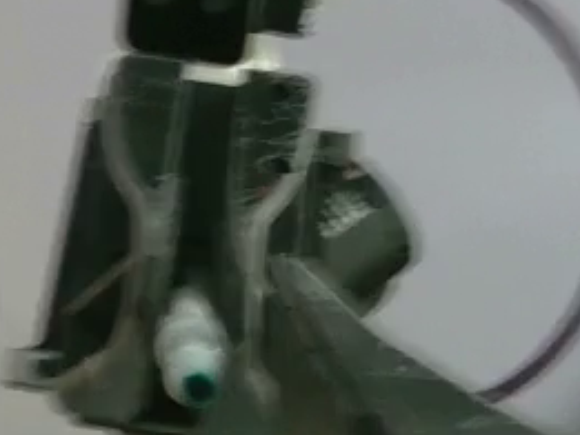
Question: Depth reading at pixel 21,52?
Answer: approx. 782mm

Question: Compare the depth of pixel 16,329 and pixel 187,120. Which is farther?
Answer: pixel 16,329

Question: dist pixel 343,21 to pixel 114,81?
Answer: approx. 563mm

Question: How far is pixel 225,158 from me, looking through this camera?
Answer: approx. 238mm

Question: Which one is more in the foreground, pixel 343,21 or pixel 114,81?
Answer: pixel 114,81

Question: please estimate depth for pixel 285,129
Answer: approx. 263mm

